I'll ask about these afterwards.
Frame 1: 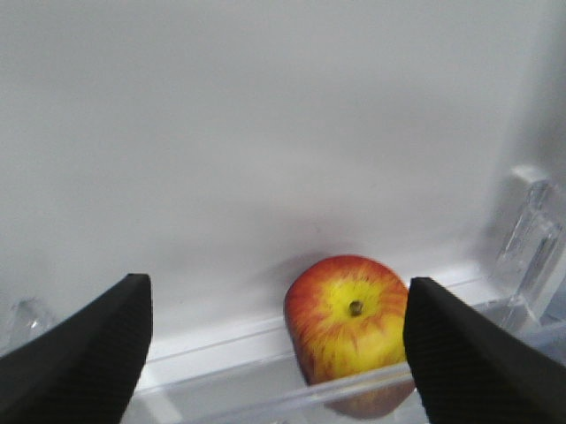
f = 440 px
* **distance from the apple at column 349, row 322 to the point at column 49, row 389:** 6.0 inches
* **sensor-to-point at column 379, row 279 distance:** 8.4 inches
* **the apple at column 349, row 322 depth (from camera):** 7.9 inches
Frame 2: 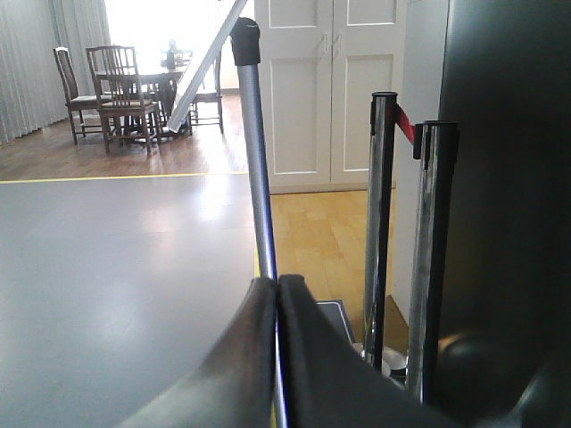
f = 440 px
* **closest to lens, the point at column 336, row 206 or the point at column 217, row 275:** The point at column 217, row 275
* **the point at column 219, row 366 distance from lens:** 3.0 inches
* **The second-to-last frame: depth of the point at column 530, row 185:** 9.5 inches
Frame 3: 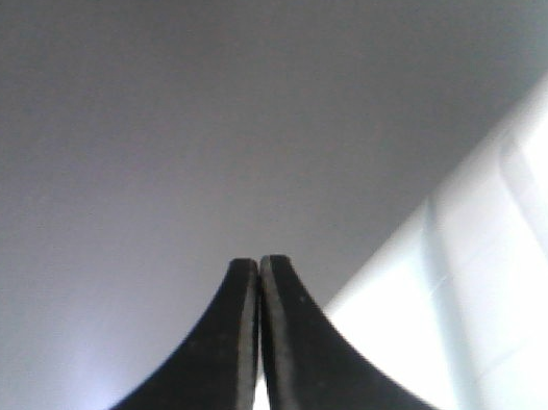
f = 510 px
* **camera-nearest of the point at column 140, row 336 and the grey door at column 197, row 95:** The grey door at column 197, row 95
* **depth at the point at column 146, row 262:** 10.8 inches
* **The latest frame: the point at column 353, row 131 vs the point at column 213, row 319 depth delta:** 6.4 inches
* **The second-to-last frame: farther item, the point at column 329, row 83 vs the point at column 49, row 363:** The point at column 329, row 83
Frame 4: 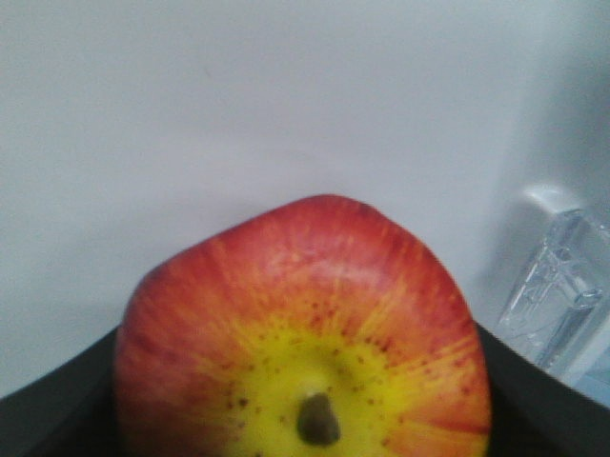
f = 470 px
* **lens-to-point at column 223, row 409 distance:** 2.7 inches
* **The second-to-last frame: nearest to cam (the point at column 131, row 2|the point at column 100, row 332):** The point at column 131, row 2
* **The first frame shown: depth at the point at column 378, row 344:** 7.8 inches
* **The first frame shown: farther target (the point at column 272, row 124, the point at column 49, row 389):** The point at column 272, row 124
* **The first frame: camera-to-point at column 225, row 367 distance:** 10.3 inches
